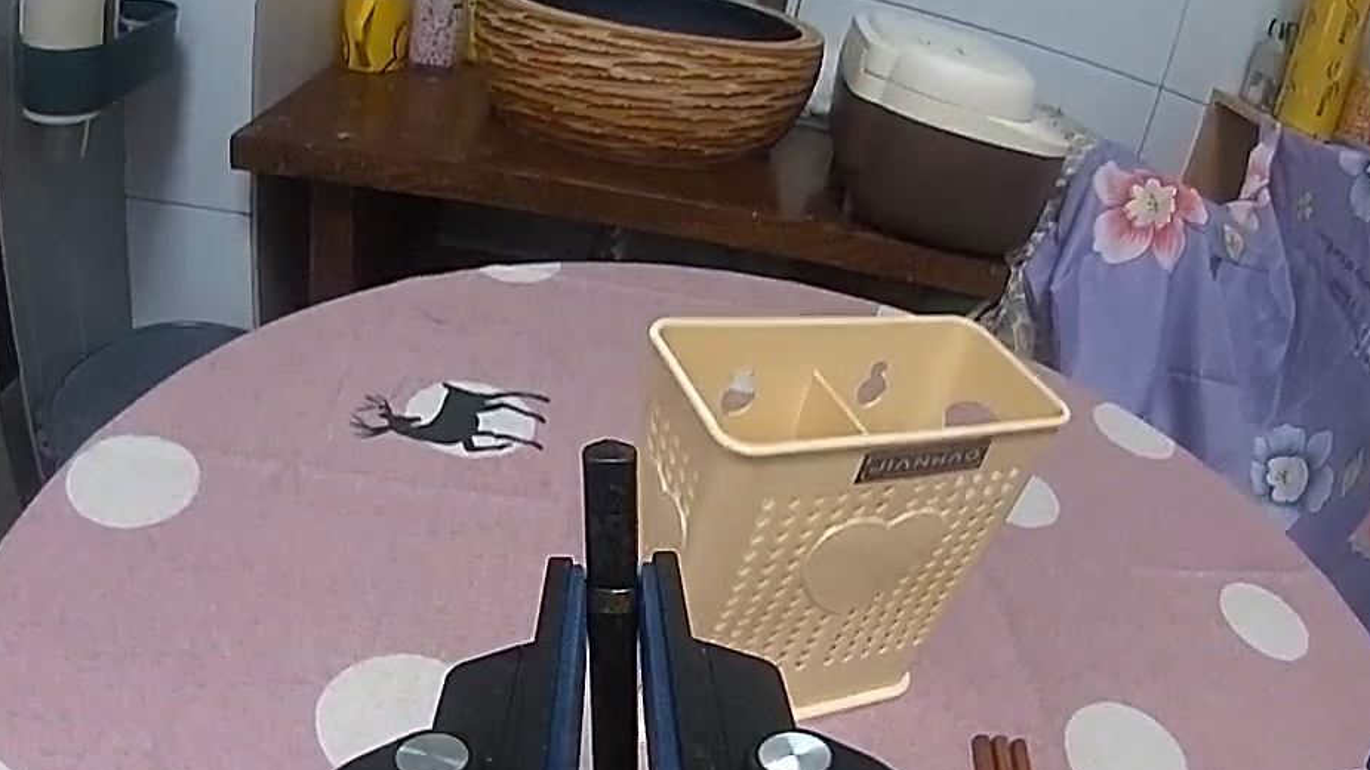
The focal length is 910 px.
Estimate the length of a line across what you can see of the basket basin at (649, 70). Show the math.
Physical size ≈ 36.7 cm
Edge pixels: (464, 41), (807, 105)
Apparent size = √((807 − 464)² + (105 − 41)²) = 349 px
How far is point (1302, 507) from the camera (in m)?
0.824
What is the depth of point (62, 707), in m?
0.288
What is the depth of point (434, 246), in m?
1.056
